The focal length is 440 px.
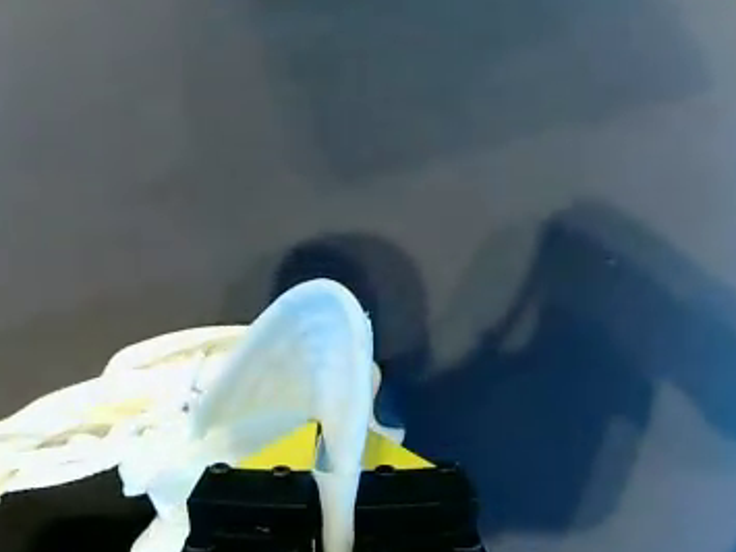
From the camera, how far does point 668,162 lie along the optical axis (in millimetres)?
238

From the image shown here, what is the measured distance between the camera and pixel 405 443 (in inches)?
7.52

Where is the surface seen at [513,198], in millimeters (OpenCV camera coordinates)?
(74, -39, 212)

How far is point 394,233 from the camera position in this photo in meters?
0.200

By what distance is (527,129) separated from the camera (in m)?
0.219

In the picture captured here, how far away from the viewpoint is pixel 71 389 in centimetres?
14.8

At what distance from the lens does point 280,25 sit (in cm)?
20.2

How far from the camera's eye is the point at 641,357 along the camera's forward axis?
0.218 m

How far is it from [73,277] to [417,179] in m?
0.172

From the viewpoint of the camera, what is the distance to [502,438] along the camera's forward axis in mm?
199

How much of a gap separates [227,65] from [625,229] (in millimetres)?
238

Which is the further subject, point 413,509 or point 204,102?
point 204,102

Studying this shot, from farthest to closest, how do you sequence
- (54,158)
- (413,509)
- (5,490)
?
(54,158) → (5,490) → (413,509)

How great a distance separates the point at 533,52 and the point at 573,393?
0.644 ft

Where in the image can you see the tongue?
(309,353)

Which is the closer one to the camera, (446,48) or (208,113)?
(208,113)

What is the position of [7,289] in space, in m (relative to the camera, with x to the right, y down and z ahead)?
(-0.180, 0.009, 0.164)

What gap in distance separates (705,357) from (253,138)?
31.2cm
